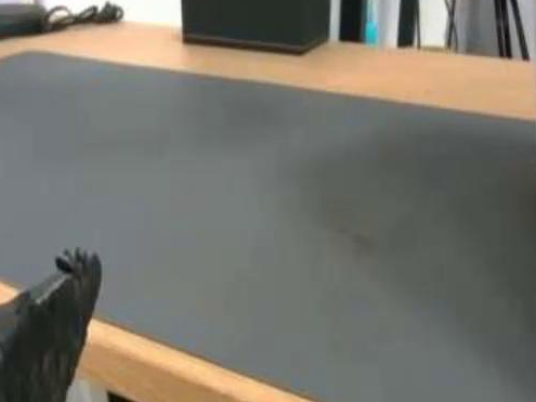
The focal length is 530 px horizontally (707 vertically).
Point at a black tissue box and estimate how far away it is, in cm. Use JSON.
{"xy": [269, 3], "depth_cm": 75.2}
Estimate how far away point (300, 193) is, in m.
0.40
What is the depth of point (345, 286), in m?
0.31
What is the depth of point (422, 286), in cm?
30.7
